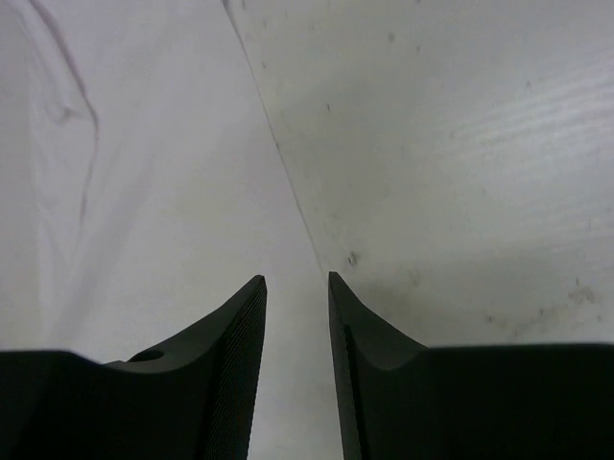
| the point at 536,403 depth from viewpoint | 3.0 cm |
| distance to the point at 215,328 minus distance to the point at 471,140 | -7.1 cm |
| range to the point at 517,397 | 3.1 cm |
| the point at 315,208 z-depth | 20.1 cm |
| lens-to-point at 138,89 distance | 25.9 cm |
